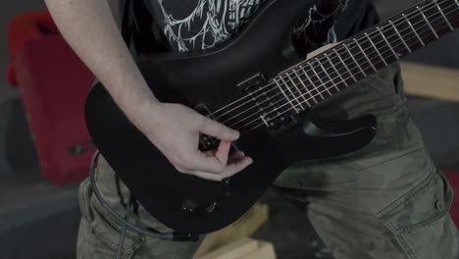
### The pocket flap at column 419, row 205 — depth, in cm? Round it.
148cm

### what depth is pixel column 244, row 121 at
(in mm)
1452mm

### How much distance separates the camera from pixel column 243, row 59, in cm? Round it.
144cm

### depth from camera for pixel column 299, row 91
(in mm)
1451mm

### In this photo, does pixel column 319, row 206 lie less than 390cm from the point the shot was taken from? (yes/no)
yes

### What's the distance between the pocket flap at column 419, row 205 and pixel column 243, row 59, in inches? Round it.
14in

